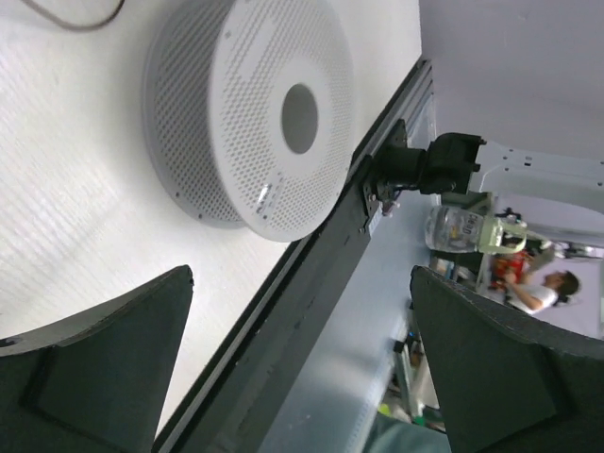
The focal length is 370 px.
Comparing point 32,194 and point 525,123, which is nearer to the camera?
point 32,194

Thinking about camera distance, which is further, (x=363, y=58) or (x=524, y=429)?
(x=363, y=58)

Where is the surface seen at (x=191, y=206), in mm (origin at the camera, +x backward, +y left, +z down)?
(-295, 90, -21)

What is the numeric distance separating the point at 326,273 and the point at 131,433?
16.68 inches

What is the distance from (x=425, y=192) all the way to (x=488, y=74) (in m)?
0.35

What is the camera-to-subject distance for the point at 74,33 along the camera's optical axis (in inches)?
8.03

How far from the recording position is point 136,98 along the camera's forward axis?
241 mm

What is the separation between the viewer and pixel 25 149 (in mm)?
193

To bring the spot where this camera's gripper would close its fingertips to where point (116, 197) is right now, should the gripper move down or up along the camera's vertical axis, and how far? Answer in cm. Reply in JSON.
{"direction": "up", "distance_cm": 4.0}

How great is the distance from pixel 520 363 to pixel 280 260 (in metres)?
0.36

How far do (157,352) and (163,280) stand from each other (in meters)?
0.02

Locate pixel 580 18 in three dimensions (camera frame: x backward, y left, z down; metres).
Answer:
(-0.612, -0.461, -0.357)

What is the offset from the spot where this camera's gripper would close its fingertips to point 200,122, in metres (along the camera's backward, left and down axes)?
(-0.094, 0.067, -0.090)

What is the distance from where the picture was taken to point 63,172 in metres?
0.21

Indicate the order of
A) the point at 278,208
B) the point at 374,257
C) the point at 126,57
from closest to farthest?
the point at 126,57
the point at 278,208
the point at 374,257

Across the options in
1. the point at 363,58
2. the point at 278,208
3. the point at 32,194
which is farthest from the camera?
the point at 363,58

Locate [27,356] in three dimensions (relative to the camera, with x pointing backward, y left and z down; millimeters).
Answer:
(-62, 46, 21)

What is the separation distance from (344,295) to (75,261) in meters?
0.42

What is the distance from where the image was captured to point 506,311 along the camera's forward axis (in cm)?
9.5

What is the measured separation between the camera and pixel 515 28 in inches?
26.13

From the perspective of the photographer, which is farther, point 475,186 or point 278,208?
point 475,186

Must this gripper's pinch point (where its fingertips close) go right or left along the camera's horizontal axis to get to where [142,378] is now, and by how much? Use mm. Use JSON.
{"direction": "left", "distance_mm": 44}

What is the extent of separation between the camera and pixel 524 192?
51.0 centimetres

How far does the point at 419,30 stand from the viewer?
68.1 centimetres

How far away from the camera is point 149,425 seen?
108mm

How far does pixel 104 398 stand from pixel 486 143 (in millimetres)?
564

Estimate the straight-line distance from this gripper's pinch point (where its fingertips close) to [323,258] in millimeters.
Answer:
355
